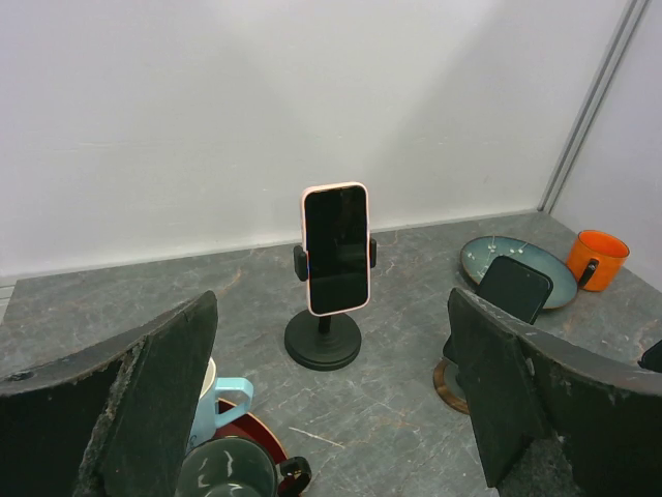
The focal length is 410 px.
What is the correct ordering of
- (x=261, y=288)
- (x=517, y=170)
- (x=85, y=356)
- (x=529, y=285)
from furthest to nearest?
(x=517, y=170) → (x=261, y=288) → (x=529, y=285) → (x=85, y=356)

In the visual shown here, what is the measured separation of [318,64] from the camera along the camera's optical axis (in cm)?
65.1

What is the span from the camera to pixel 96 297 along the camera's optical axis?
621mm

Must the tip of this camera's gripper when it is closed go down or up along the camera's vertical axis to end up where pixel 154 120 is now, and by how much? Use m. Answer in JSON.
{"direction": "up", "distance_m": 0.215}

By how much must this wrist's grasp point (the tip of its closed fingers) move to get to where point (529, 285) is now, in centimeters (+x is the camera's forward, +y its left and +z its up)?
(33.0, -23.0, -2.3)

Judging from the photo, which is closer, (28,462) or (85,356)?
(28,462)

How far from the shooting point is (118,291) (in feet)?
2.088

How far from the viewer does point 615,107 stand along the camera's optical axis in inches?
33.61

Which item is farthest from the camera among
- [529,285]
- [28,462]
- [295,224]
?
[295,224]

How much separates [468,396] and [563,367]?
2.20 inches

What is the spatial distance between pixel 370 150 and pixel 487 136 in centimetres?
27.1

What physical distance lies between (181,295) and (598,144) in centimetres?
92.5

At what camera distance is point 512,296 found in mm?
485

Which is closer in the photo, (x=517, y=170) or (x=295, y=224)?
(x=295, y=224)

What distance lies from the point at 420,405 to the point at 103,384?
50.3 centimetres

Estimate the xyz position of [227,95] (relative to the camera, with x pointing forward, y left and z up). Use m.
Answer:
(0.629, 0.171, 0.241)

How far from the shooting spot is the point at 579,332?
26.02 inches

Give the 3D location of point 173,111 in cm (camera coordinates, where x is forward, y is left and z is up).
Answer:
(61.5, 25.0, 21.2)

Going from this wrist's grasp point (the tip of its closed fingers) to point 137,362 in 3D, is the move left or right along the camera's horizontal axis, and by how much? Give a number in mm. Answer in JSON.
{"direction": "left", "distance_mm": 44}

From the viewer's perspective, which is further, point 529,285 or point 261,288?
point 261,288

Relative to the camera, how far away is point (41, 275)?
25.82 inches

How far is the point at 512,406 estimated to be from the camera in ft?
0.315

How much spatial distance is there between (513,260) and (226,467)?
38.9 centimetres

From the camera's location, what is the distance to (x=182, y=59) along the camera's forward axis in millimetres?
580

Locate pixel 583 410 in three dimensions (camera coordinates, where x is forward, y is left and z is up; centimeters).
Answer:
(6.8, -4.2, -2.7)

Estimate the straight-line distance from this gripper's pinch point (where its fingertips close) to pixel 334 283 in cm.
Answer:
31.5

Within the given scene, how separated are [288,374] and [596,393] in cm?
50.9
